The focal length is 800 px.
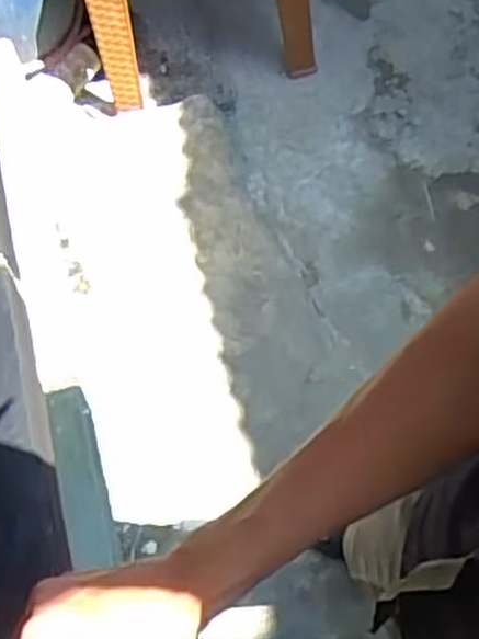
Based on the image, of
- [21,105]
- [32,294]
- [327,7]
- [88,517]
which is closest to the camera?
[88,517]

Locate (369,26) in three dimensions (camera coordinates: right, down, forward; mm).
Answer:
(345, -774, 2065)

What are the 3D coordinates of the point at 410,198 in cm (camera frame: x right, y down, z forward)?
(38.9, -27.5, 178.7)

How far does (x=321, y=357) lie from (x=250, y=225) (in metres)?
0.340

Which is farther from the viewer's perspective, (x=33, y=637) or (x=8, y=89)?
(x=8, y=89)

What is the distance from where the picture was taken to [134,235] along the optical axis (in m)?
1.648

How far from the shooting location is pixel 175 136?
1.801 m

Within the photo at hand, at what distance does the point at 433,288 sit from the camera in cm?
165.4

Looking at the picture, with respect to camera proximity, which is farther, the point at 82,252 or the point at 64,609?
the point at 82,252

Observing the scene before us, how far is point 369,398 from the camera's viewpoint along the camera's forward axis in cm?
42.7

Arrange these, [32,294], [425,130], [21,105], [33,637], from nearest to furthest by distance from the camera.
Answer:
1. [33,637]
2. [32,294]
3. [21,105]
4. [425,130]

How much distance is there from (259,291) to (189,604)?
4.018 feet

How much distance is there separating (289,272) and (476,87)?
0.734m

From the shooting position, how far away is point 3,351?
0.728 meters

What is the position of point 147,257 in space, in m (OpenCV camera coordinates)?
(-0.187, -0.130, 1.649)

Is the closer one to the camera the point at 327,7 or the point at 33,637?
the point at 33,637

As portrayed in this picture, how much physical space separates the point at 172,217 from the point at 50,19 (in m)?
0.516

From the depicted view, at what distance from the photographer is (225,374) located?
1.586 metres

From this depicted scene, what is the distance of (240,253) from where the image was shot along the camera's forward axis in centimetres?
169.0

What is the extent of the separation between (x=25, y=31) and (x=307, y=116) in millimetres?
651

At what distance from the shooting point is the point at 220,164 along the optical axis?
1778 mm

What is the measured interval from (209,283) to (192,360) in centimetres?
17.3

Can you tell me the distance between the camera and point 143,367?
62.01 inches
